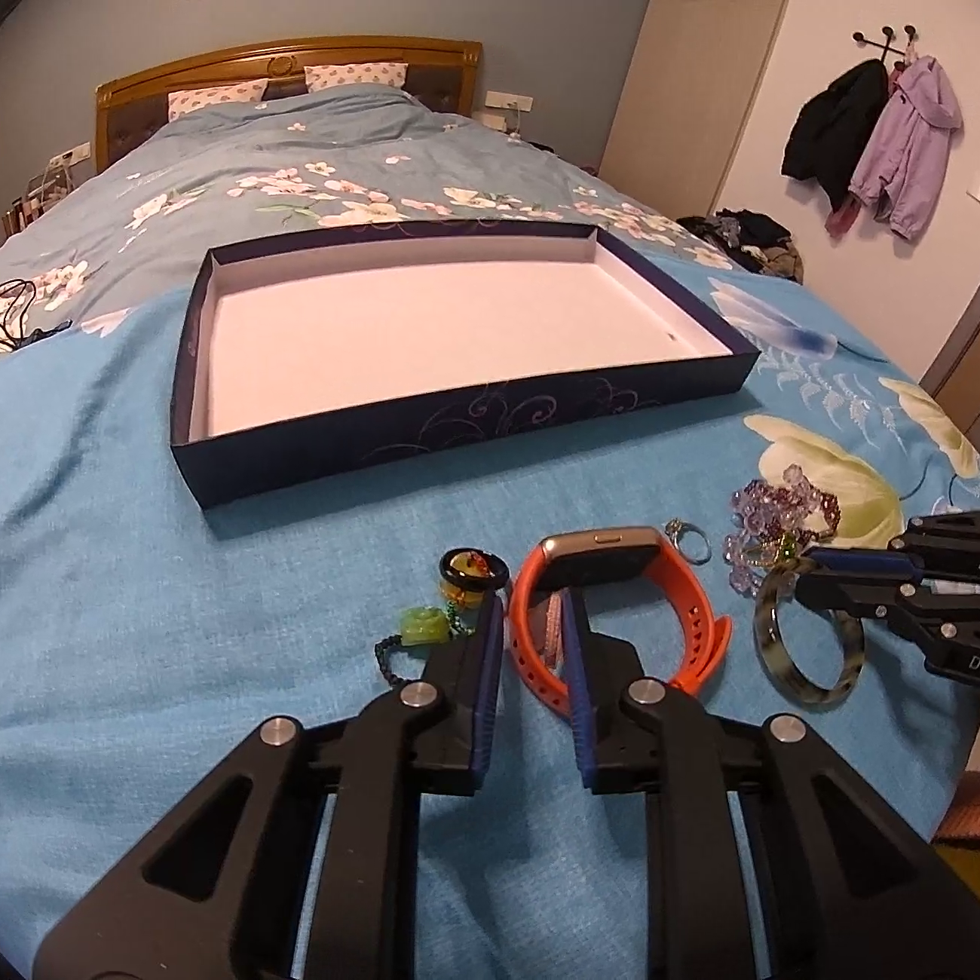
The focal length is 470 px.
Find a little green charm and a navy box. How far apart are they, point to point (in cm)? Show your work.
Little green charm: pixel (425, 624), depth ≈ 12.8 cm
Navy box: pixel (329, 352), depth ≈ 20.9 cm
Gap in the image plane ≈ 12.7 cm
Depth gap = 20.9 - 12.8 = 8.1 cm
Straight-line distance = √(gap in the image plane² + depth gap²) = √(12.7² + 8.1²) = 15.1 cm
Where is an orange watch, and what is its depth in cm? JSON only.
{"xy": [605, 556], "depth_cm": 14.5}
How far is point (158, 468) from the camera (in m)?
0.14
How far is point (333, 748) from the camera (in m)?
0.07
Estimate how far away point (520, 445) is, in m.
0.20
